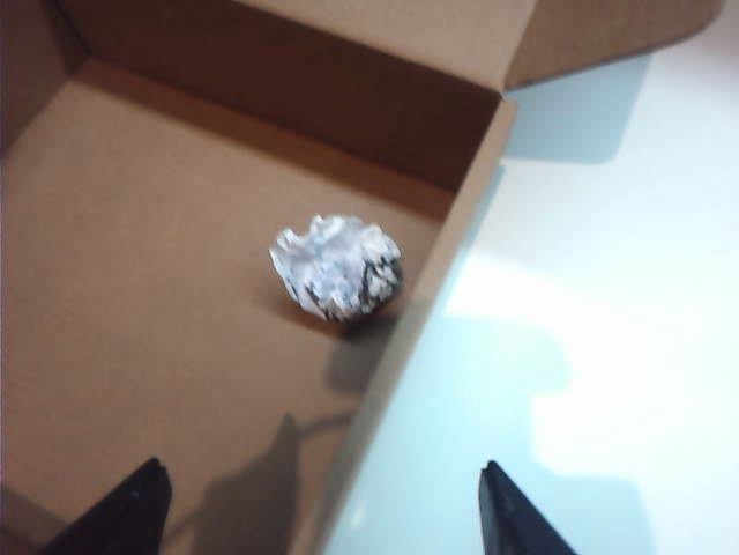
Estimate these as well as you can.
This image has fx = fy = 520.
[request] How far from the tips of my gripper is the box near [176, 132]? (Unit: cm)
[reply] 18.8 centimetres
